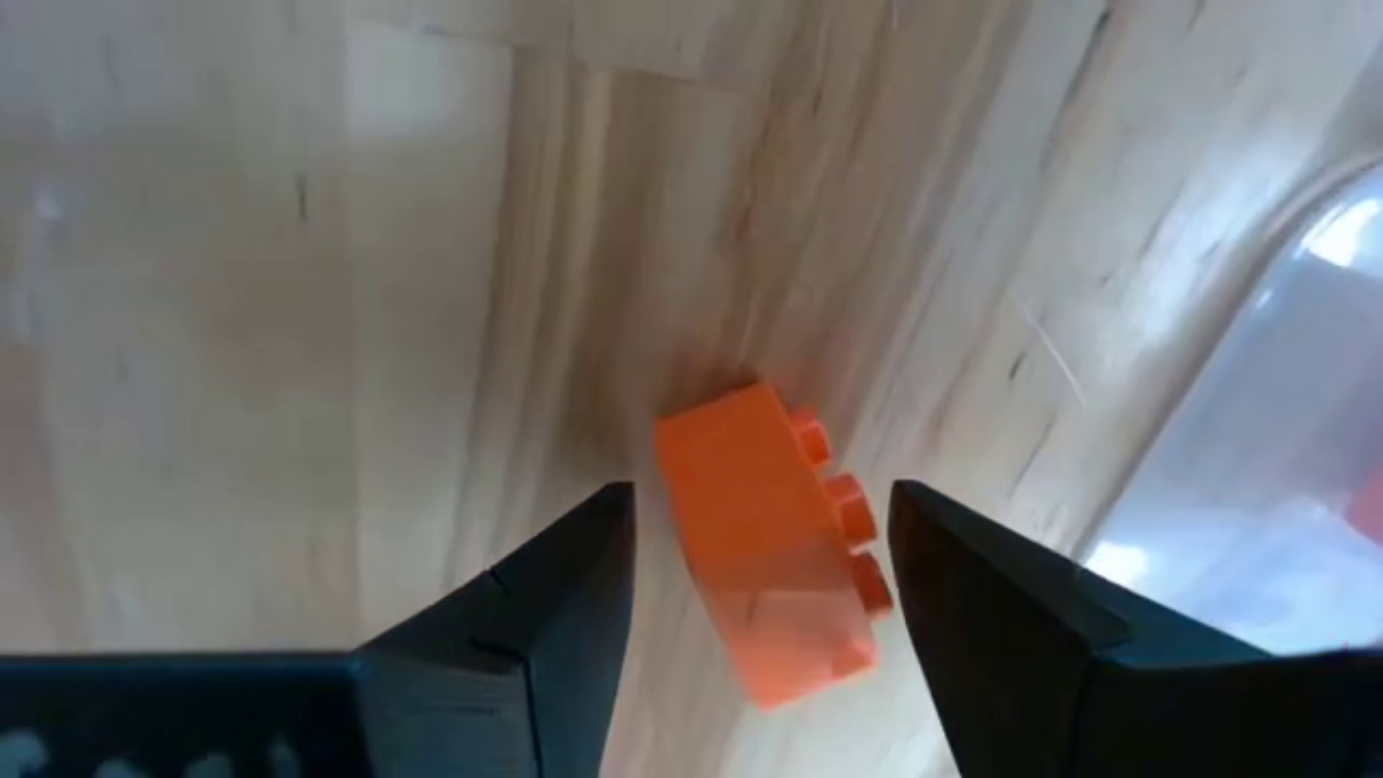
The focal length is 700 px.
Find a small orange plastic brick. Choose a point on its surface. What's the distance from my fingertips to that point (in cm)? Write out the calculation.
Where the fingertips would meet: pixel (772, 510), depth ≈ 10.9 cm
Small orange plastic brick: pixel (768, 560), depth ≈ 9.0 cm
Ahead = object depth − fingertip depth = 9.0 − 10.9 = -1.9 cm
Right of the fingertips ≈ -0.2 cm
Down from the fingertips ≈ 0.3 cm
Distance = √(ahead² + right² + down²) = √((-1.9)² + (-0.2)² + 0.3²) = 1.9 cm
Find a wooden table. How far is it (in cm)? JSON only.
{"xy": [284, 325], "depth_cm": 8.9}
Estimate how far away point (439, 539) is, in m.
0.11
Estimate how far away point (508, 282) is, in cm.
9.2
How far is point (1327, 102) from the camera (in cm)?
10.6
